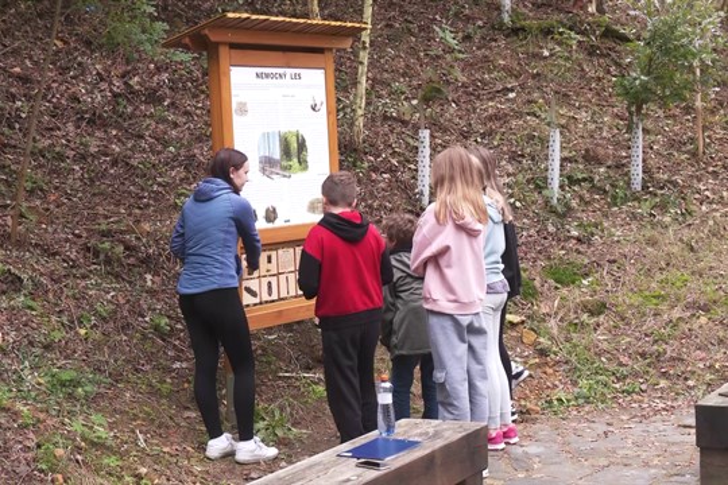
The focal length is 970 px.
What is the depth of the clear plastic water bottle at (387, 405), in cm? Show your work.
Opposite edges: (384, 374), (386, 436)
Physical span ≈ 30.0 cm
Span in pixels = √((386 − 384)² + (436 − 374)²) = 62 px
Depth = focal length × physical span / span in pixels = 970 × 30.0 / 62 = 469.4 cm
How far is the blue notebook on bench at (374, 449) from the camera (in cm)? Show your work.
Opposite edges: (337, 455), (421, 442)
Physical span ≈ 37.8 cm
Span in pixels = √((421 − 337)² + (455 − 442)²) = 85 px
Depth = focal length × physical span / span in pixels = 970 × 37.8 / 85 = 431.4 cm
